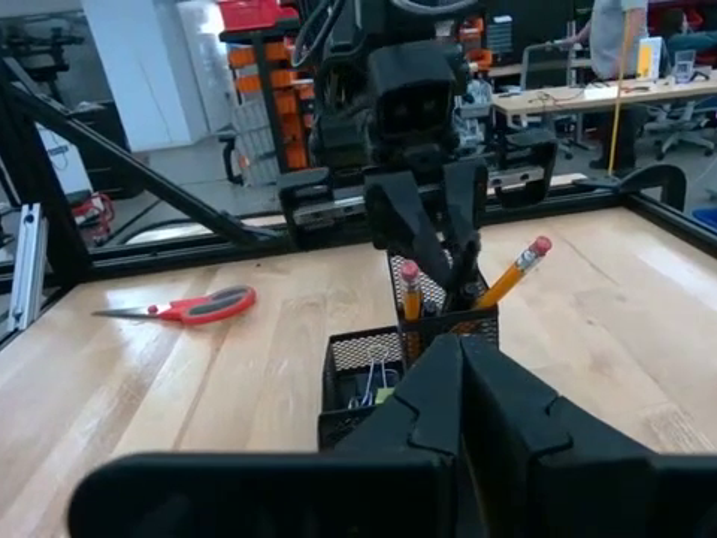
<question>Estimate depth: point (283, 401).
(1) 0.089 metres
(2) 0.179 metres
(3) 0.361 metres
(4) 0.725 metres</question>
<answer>3</answer>
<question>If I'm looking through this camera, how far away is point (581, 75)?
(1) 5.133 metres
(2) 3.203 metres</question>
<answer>2</answer>
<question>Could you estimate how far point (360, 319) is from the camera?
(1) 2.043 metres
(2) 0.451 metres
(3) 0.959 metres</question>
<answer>2</answer>
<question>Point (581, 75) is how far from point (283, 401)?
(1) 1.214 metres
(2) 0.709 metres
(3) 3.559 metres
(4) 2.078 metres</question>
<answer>3</answer>
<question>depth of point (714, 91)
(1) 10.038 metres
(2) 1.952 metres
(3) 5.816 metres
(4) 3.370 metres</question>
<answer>2</answer>
